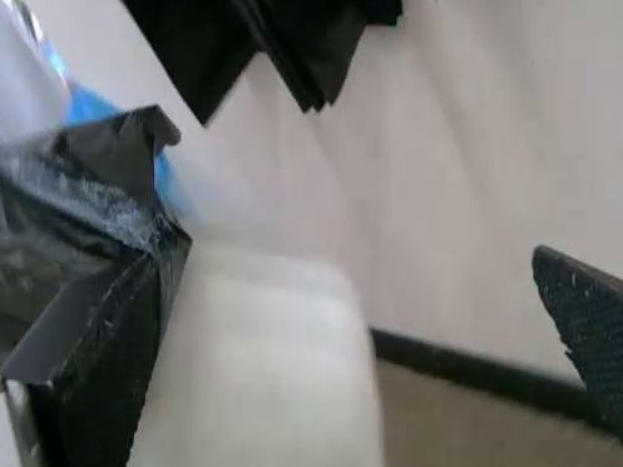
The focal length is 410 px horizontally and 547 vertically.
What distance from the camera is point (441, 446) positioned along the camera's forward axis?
0.517 meters

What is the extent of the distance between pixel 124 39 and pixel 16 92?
855 mm

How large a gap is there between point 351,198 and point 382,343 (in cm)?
22.0

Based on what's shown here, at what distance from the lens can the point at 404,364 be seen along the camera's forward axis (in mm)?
606

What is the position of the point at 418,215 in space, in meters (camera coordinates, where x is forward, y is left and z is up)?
(0.427, -0.110, 0.014)

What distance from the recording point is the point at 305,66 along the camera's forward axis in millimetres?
231

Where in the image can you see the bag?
(112, 158)

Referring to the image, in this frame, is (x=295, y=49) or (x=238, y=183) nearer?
(x=295, y=49)

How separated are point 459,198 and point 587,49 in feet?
0.476

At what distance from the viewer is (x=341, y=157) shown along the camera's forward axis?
0.444 m

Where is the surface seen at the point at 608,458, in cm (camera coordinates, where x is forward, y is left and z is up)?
(41.8, -30.5, -17.3)

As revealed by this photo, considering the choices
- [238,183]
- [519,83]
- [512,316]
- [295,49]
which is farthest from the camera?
[238,183]

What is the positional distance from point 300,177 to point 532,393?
0.332m

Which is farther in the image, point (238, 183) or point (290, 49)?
point (238, 183)

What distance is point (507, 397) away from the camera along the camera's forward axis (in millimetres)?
499

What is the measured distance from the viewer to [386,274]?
51.9 centimetres

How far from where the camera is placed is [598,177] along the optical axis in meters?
0.297

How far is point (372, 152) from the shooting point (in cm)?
41.2
